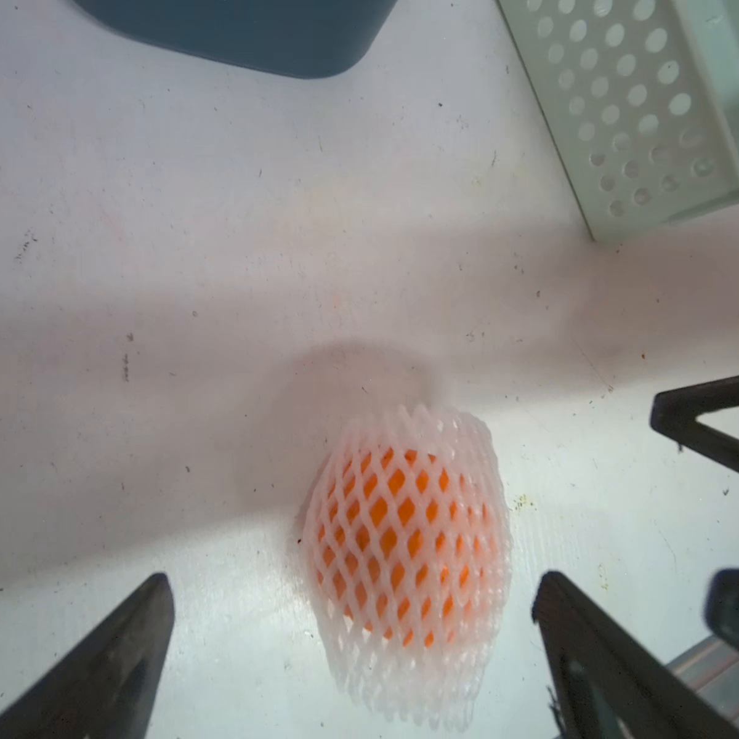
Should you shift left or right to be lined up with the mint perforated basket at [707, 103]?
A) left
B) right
B
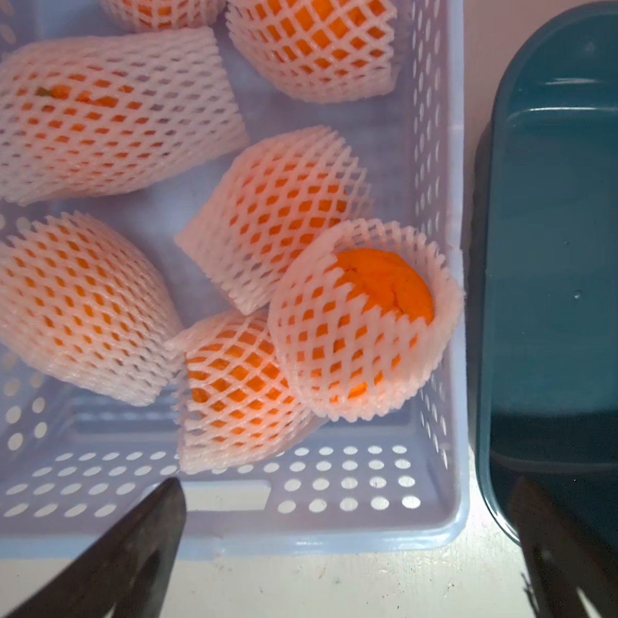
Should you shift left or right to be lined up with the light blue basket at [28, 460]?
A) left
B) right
A
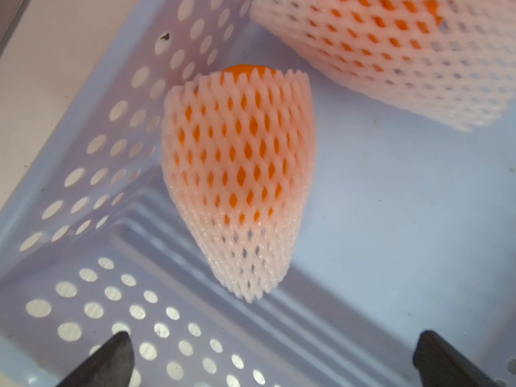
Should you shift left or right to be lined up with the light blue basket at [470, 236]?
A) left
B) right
B
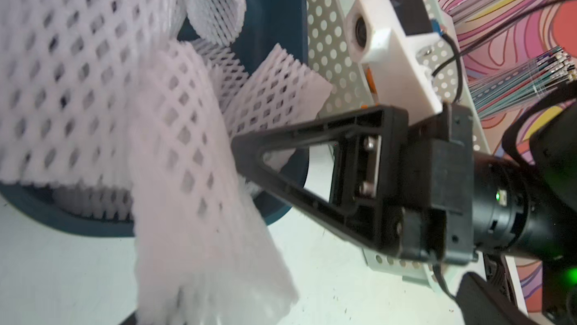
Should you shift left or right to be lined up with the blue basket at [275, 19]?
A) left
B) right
A
